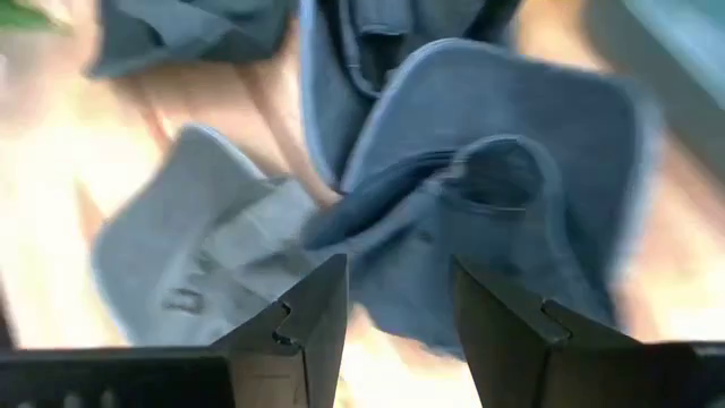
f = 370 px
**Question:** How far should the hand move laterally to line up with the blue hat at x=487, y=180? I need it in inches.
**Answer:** Roughly 2.8 inches right.

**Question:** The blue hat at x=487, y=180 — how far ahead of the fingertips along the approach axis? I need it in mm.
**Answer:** Around 149 millimeters forward.

